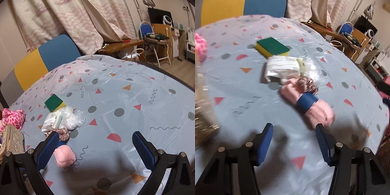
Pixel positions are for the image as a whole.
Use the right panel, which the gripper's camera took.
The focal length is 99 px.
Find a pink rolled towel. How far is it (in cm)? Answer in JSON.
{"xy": [308, 103], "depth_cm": 19.1}
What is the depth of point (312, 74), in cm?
24.3
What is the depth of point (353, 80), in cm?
36.8
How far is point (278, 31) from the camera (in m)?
0.38
